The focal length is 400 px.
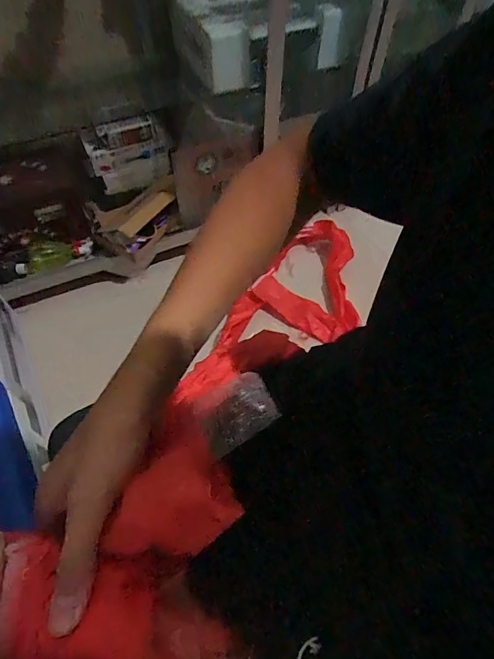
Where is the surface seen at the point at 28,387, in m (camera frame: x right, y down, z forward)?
(-0.730, 0.195, 1.339)

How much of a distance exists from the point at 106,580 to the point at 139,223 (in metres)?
1.042

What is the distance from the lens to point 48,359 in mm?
1355

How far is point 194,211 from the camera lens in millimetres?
1382

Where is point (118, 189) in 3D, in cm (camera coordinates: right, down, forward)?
(-47.2, -51.2, 147.1)

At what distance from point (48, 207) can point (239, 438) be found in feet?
3.935

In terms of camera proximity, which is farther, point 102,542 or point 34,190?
point 34,190

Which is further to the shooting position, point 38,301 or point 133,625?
point 38,301

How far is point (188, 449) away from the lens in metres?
0.270

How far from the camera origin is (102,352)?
4.912ft

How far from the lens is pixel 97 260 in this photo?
1.293m

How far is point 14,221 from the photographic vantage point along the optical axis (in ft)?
4.113

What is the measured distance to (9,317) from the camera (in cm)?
120.0

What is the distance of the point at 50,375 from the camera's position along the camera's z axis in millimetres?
1375

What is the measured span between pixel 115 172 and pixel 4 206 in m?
0.364

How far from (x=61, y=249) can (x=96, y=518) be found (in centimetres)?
119.8

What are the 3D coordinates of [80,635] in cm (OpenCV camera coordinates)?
(-9.0, 16.6, 21.7)

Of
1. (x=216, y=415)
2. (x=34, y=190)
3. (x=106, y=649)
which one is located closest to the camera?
(x=106, y=649)

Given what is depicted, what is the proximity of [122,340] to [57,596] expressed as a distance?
137.8cm

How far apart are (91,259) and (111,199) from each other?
32.4 cm

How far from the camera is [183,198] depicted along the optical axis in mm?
1267

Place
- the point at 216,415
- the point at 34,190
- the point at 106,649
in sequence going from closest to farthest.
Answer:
the point at 106,649 < the point at 216,415 < the point at 34,190

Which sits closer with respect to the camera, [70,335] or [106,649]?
[106,649]
